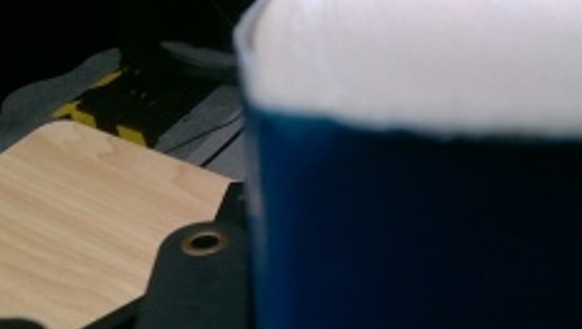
Can you tell me whether the spot at pixel x=185, y=59 or the spot at pixel x=18, y=304 is closer to the camera?
spot at pixel x=18, y=304
Report the depth value at the spot at pixel x=145, y=16. In feet, please.
4.8
How far does the spot at pixel x=191, y=31 lie from the point of view of this shot in feet?
5.1
Tell me the distance from the camera to the spot at pixel x=211, y=16. In feet, please.
5.0
